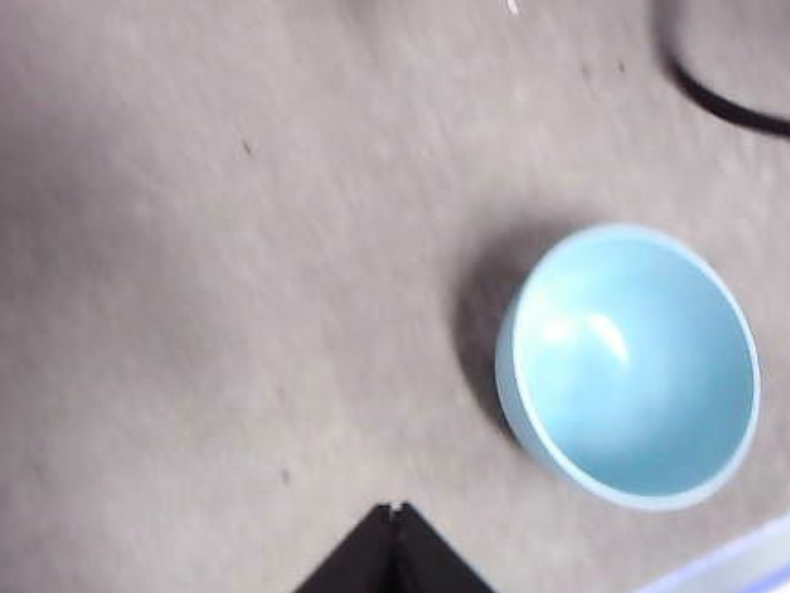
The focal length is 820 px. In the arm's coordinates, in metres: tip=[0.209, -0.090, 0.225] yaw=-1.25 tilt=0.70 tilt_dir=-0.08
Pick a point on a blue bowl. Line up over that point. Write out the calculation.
Blue bowl: pixel (627, 362)
Spot straight below the gripper: (222, 587)
Offset right in the image ~ 0.186 m
Offset up in the image ~ 0.105 m
Image right, in the arm's axes = (cos(yaw), sin(yaw)) = (cos(-1.25), sin(-1.25)) = (0.315, -0.949)
Image up, in the arm's axes = (-sin(yaw), cos(yaw)) = (0.949, 0.315)
Move = offset right * image right + offset up * image up = 0.186 * (0.315, -0.949) + 0.105 * (0.949, 0.315) = (0.158, -0.143) m
Target = tip + move = (0.209, -0.090) + (0.158, -0.143) = (0.367, -0.233) m
Distance to move = sqrt(0.158**2 + (-0.143)**2) = 0.213 m
Already lined up (within 0.02 m)? 0.213 >= 0.02, so no
